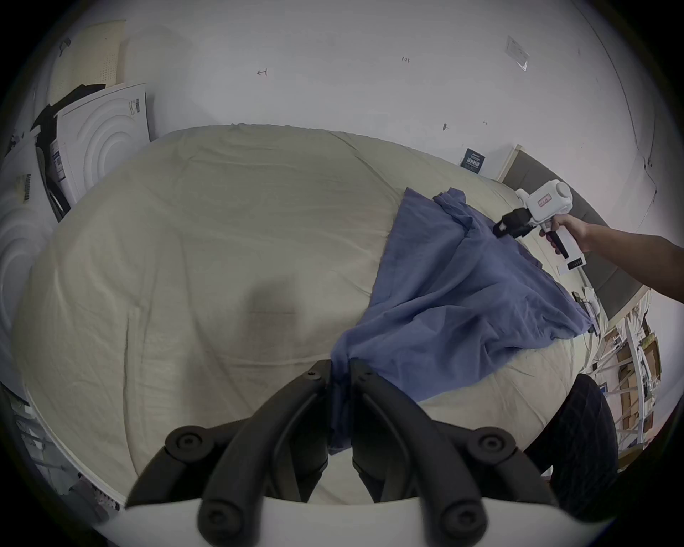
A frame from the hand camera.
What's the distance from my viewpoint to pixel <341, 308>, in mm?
203
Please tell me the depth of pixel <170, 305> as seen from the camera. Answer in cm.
15.8
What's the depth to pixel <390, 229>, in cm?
30.7
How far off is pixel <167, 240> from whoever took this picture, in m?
0.204
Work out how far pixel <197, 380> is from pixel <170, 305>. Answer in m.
0.086
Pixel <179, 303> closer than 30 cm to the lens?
Yes
